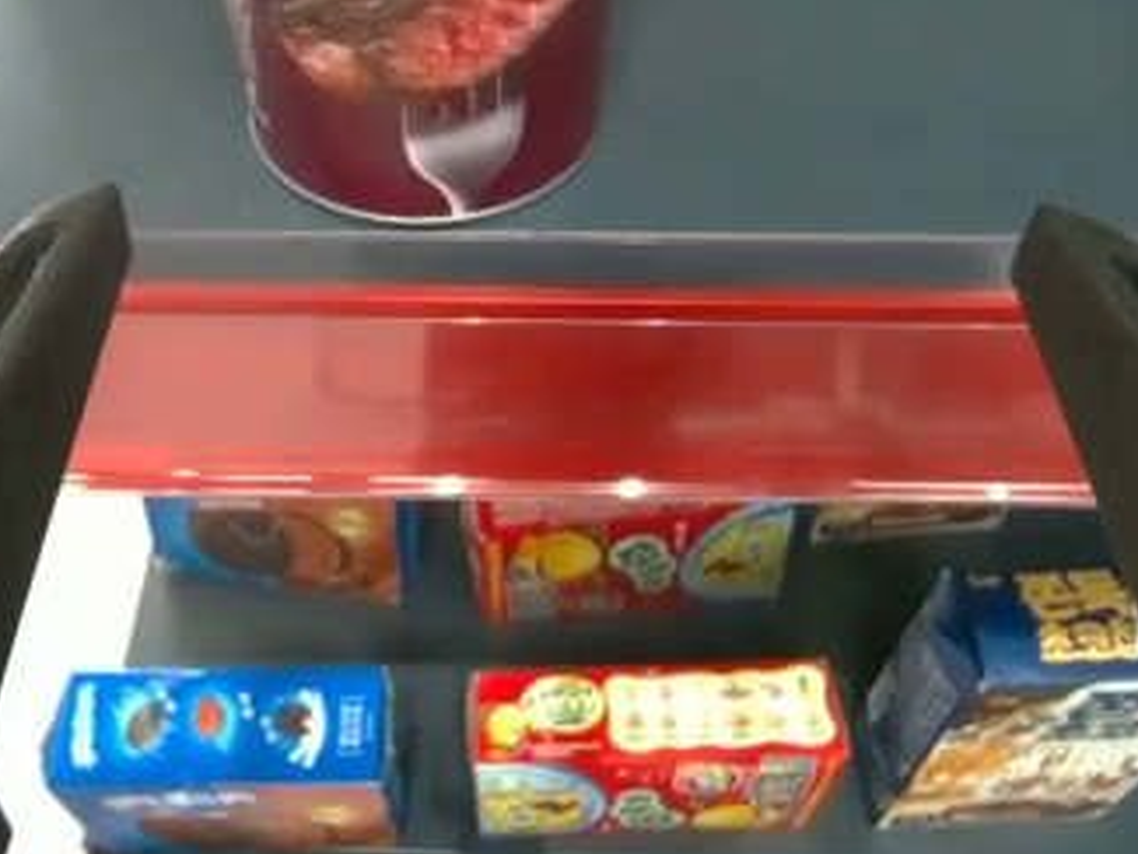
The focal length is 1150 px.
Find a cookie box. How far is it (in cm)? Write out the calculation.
Location: (614, 747)
Edges: (474, 753), (849, 743)
Apparent size = sqrt((849 - 474)^2 + (753 - 743)^2) = 375 px
Real size: about 13.4 cm
Distance = focal length * real size / apparent size = 1150 * 13.4 / 375 = 41.1 cm
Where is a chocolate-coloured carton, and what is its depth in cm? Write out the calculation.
Location: (204, 757)
Edges: (46, 764), (393, 759)
Apparent size = sqrt((393 - 46)^2 + (764 - 759)^2) = 347 px
Real size: about 12.3 cm
Distance = focal length * real size / apparent size = 1150 * 12.3 / 347 = 40.8 cm
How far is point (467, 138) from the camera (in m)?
0.16
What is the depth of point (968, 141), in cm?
18.5
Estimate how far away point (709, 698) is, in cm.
41.7
